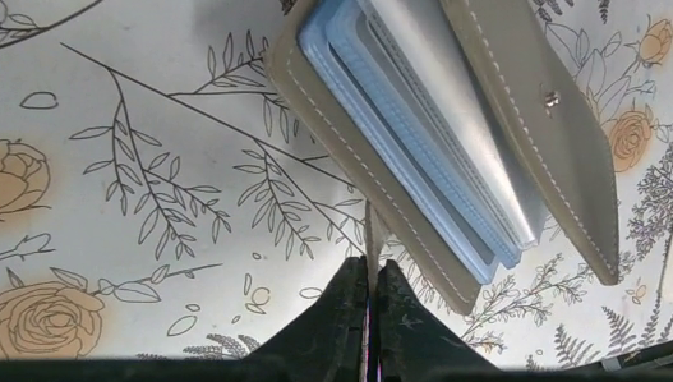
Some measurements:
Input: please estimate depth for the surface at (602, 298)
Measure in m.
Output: About 0.248 m from the camera.
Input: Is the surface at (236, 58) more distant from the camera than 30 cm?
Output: No
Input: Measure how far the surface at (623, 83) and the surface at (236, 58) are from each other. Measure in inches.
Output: Roughly 5.9 in in a straight line.
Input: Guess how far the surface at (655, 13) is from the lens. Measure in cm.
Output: Close to 19.7 cm.
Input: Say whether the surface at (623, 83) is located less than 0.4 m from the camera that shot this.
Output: Yes
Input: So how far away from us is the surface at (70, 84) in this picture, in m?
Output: Looks like 0.126 m.
